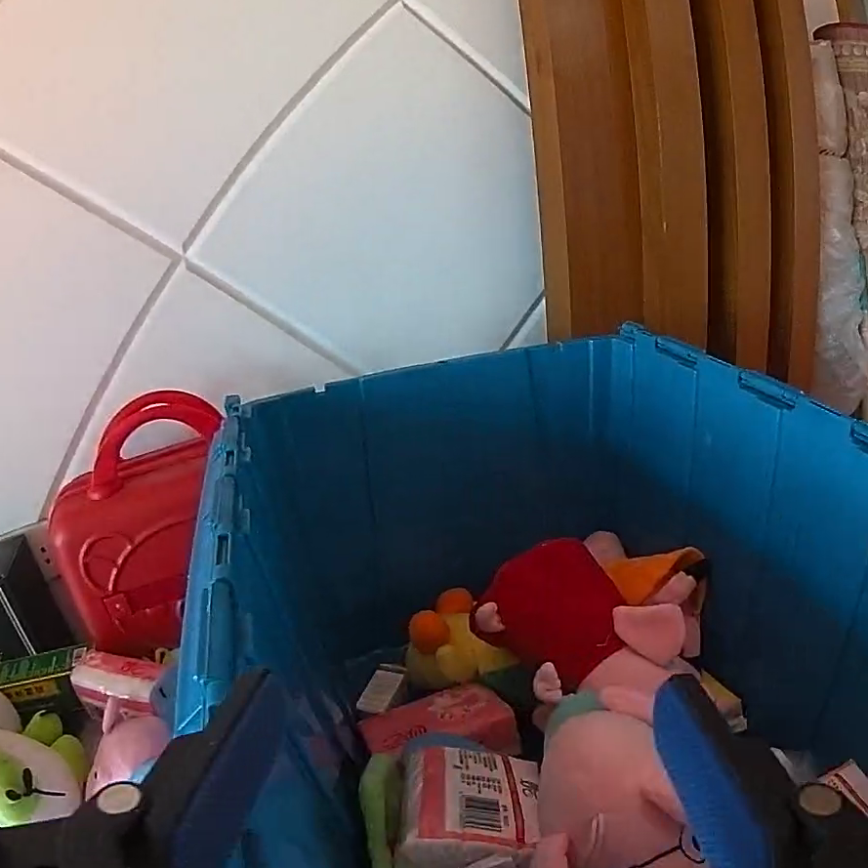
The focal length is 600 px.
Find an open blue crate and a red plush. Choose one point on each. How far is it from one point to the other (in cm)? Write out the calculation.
Open blue crate: pixel (759, 483), depth ≈ 41.9 cm
Red plush: pixel (554, 611), depth ≈ 42.7 cm
Gap in the image plane ≈ 18.5 cm
Depth gap = 42.7 - 41.9 = 0.8 cm
Straight-line distance = √(gap in the image plane² + depth gap²) = √(18.5² + 0.8²) = 18.5 cm
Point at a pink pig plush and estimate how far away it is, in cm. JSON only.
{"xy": [622, 826], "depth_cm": 21.1}
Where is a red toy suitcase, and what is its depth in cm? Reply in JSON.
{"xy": [123, 532], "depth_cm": 51.2}
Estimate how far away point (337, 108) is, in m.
0.565
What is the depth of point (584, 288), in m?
0.678
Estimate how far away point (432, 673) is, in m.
0.523
